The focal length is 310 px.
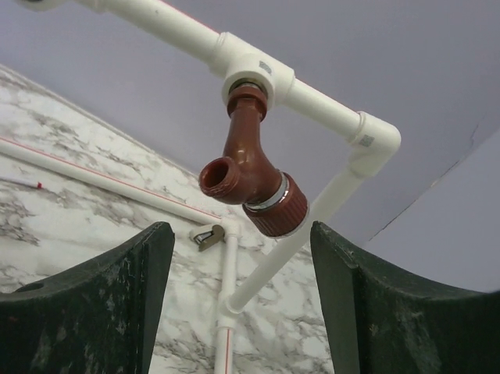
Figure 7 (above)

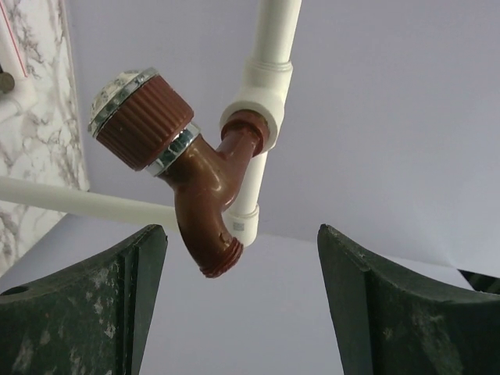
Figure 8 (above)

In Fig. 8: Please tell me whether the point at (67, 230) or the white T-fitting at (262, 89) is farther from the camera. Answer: The point at (67, 230) is the farther one.
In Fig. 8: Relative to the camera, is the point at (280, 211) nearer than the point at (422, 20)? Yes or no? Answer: no
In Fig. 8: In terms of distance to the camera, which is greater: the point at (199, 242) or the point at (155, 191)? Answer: It would be the point at (155, 191).
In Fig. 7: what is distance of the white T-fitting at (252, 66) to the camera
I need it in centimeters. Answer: Its depth is about 20.6cm.
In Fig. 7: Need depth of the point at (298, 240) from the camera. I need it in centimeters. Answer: It's about 35.5cm away.
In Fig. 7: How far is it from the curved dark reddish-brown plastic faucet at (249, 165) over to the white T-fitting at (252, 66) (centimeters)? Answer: Roughly 8.8cm.
